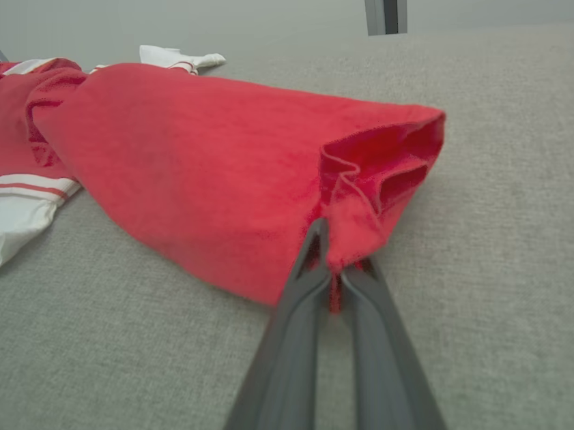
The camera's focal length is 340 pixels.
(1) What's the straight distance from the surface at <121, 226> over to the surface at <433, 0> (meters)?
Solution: 0.675
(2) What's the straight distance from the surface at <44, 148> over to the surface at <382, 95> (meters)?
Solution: 0.234
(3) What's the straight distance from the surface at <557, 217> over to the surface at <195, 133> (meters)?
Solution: 0.174
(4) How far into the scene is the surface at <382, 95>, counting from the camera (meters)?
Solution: 0.236
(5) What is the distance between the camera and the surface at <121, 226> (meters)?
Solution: 0.195
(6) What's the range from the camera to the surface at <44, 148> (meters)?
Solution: 0.251
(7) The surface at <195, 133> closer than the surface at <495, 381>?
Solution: no
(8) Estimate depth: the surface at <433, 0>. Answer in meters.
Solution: 0.599
